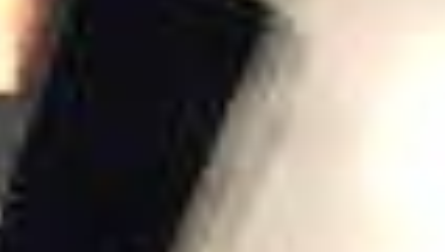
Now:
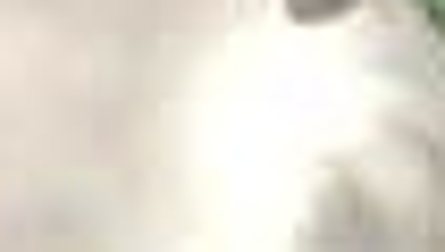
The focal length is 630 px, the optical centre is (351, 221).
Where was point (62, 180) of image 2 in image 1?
out of view
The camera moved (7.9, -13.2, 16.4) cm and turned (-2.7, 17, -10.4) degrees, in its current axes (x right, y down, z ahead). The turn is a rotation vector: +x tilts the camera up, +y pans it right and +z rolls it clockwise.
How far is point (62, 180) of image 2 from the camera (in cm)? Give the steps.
Match in image 1: out of view, so can't triangulate
Estimated depth ≈ 14.5 cm
